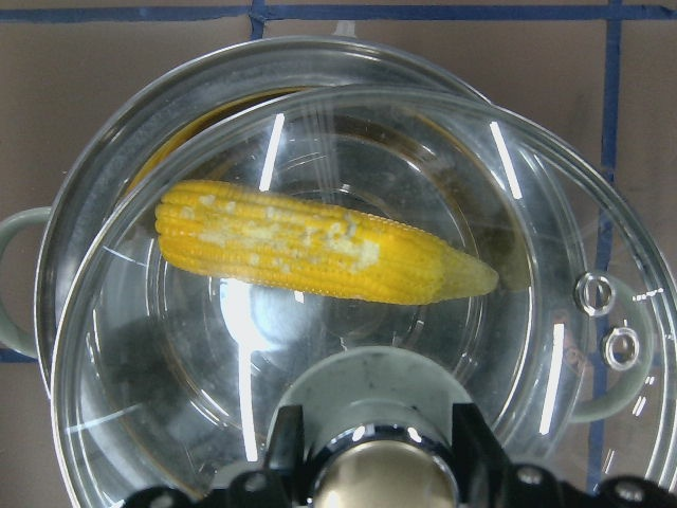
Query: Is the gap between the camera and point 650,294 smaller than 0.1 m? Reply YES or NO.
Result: NO
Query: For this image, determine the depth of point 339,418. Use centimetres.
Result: It's about 14.1 cm away.
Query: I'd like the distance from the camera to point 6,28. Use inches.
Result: The depth is 13.2 in.
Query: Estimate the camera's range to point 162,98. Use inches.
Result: Depth: 8.2 in.
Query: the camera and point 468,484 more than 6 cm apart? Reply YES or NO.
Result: YES
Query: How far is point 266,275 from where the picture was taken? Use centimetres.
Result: Depth: 25.4 cm.
